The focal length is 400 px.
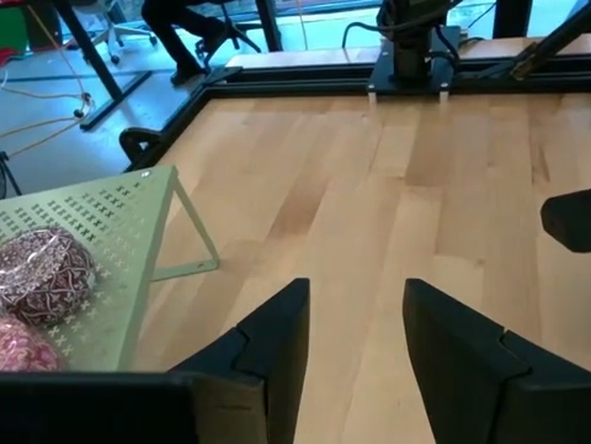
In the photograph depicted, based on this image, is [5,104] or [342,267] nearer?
[342,267]

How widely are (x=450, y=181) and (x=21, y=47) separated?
183.86 inches

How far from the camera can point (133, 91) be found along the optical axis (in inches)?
122.96

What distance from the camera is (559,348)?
0.314 metres

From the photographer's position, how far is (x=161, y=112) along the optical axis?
278.8 cm

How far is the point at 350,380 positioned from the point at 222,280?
18.2cm

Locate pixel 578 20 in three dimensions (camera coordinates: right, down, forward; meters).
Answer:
(0.360, -0.257, 0.485)

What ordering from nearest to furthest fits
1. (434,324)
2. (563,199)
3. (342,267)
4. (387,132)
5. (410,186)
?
1. (434,324)
2. (563,199)
3. (342,267)
4. (410,186)
5. (387,132)

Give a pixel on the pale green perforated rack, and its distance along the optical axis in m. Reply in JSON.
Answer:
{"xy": [95, 234], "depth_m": 0.327}

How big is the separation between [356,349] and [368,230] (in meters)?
0.145

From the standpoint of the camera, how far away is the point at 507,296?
356 millimetres

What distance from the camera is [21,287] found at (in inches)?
9.31

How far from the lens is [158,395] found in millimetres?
36

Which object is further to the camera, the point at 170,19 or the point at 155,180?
the point at 170,19

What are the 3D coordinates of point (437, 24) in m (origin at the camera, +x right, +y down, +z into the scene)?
(0.196, -0.272, 0.536)

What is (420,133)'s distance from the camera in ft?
1.815

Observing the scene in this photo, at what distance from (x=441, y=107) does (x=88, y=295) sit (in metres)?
0.523

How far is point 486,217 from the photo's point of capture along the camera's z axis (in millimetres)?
424
